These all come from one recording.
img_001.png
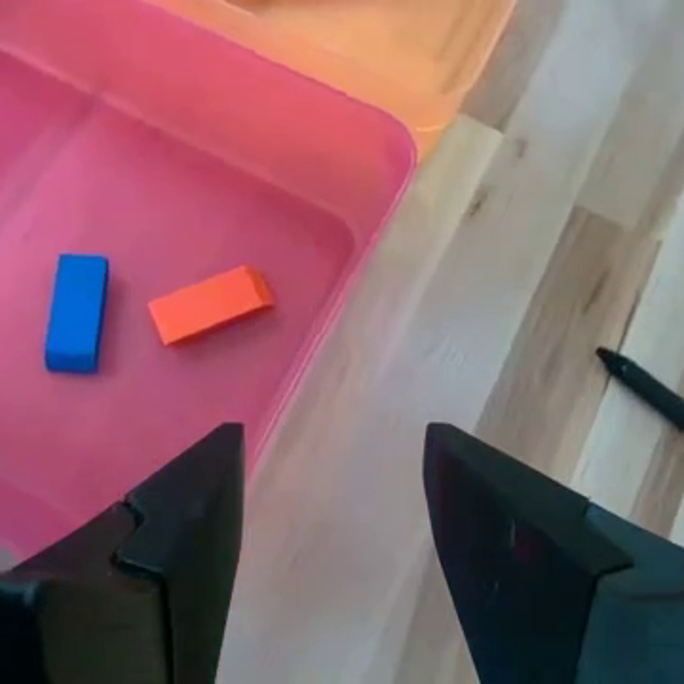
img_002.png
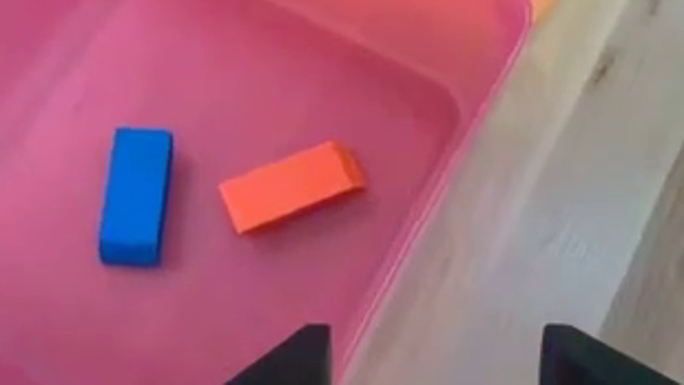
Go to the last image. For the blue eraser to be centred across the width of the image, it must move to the right.
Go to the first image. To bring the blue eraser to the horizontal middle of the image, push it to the right.
